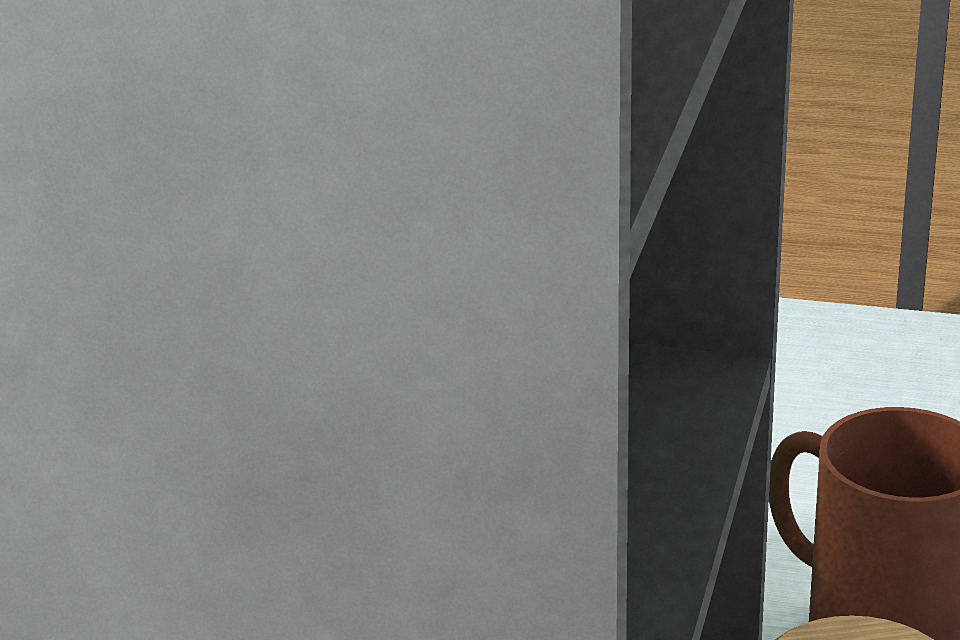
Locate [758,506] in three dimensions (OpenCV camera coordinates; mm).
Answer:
(111, 74, 831)

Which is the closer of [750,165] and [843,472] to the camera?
[750,165]

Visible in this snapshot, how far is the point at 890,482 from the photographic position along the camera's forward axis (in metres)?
0.974

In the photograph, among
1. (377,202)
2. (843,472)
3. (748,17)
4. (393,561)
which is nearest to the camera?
(377,202)

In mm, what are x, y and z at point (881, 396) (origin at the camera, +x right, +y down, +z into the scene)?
(223, 42, 1160)

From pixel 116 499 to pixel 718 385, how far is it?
1.030ft

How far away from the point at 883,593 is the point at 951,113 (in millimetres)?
2893

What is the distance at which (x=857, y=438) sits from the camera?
95.7 cm

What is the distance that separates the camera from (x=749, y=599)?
2.804 feet

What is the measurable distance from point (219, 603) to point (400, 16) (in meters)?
0.173

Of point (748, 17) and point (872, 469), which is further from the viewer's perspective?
point (872, 469)

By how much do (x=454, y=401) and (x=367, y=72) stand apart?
0.082 m

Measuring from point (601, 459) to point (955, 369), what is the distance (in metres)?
0.744

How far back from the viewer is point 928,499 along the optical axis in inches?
35.16

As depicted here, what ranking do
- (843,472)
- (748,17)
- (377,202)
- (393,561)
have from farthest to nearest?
(843,472)
(748,17)
(393,561)
(377,202)

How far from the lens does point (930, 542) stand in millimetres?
903

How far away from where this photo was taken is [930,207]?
9.293ft

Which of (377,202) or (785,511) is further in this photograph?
(785,511)

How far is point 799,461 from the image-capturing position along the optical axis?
1.107 metres

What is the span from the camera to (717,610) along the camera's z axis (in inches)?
33.92

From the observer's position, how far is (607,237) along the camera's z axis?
45.0cm

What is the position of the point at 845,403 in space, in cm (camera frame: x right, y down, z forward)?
(20.2, 4.6, 115.5)

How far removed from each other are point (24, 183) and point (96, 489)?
85 millimetres
